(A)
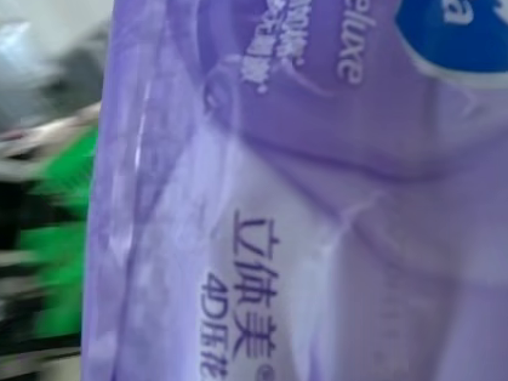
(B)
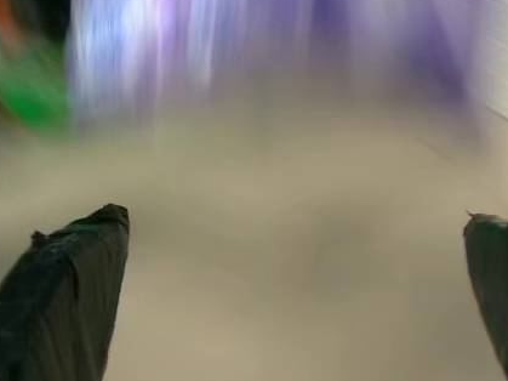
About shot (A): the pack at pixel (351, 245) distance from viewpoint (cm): 6.2
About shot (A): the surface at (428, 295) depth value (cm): 6.2
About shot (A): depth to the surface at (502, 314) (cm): 6.1
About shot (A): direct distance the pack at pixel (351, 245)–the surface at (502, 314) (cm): 2.2
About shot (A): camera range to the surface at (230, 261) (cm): 6.1
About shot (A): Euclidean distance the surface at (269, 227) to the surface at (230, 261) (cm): 0.7
